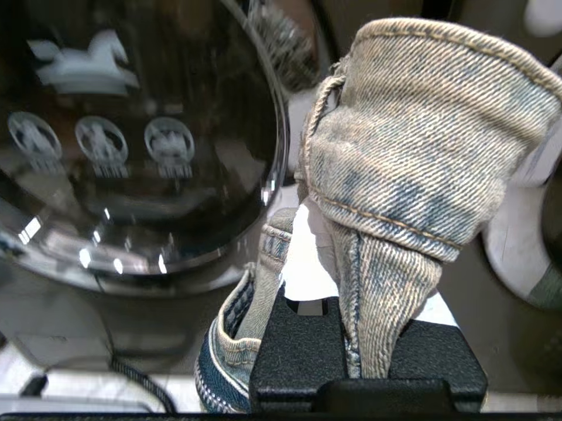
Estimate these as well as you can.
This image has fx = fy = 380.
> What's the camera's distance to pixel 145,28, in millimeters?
421mm
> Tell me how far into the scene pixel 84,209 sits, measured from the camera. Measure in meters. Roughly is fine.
0.56m
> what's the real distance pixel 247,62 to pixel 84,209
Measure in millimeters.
319mm
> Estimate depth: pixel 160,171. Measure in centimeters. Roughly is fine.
52cm
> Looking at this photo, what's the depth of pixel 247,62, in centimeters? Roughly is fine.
43cm
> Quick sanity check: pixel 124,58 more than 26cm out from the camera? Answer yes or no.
yes
